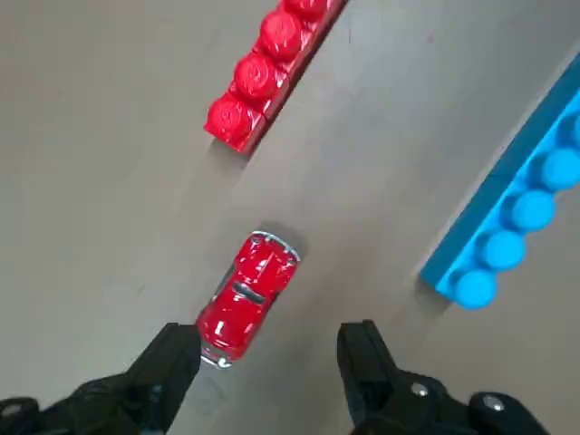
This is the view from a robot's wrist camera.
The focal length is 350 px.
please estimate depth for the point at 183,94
Roughly 274 millimetres.
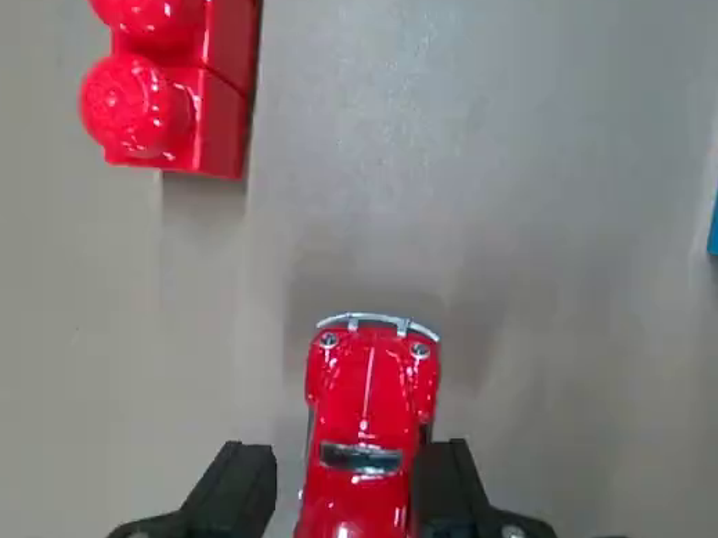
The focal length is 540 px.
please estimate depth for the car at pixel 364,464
Roughly 162 millimetres.
